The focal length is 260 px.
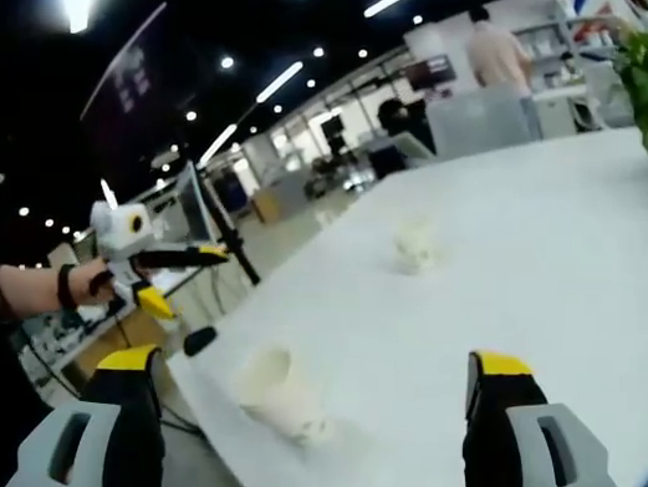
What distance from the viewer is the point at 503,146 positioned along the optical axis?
2.740ft

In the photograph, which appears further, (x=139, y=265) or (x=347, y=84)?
(x=347, y=84)

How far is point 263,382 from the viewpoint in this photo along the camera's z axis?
23.1 centimetres

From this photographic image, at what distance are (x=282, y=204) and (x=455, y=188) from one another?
4.753 metres

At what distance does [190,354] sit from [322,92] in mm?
5871

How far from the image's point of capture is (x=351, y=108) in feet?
16.954

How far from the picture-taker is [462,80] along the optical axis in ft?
11.595

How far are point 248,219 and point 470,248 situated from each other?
5.468 meters

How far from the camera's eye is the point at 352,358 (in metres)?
0.335

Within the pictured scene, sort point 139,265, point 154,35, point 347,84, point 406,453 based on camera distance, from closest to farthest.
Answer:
point 406,453, point 139,265, point 154,35, point 347,84

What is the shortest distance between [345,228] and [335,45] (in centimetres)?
458.6

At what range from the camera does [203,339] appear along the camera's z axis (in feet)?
1.768

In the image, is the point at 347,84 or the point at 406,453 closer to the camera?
the point at 406,453

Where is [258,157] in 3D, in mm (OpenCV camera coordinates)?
(-1413, -1856, 5376)

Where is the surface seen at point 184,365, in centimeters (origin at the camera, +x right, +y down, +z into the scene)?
(-30.6, 27.5, 48.4)

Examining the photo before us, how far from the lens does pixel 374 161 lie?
4.559 meters

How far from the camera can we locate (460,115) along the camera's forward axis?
919 mm

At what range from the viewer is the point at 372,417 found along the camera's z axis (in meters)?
0.234

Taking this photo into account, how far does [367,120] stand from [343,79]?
3.535 ft

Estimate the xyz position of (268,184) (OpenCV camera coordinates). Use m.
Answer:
(-1.155, -1.214, 5.310)

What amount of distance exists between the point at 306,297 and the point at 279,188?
4.885 meters

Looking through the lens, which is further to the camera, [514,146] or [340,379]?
[514,146]

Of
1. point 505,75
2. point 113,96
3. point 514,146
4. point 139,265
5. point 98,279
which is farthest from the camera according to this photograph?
point 505,75
